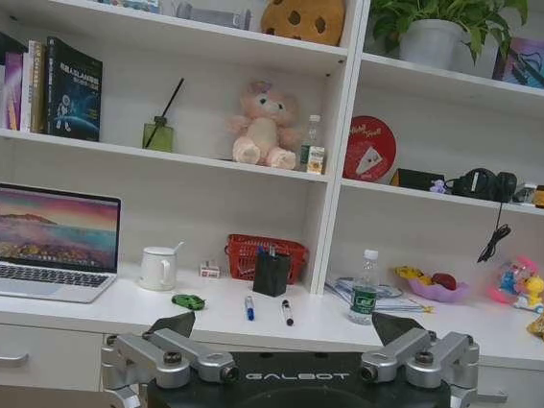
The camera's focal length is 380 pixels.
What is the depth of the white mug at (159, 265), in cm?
95.9
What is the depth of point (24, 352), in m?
0.700
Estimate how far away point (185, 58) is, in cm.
118.5
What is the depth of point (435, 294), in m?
1.207
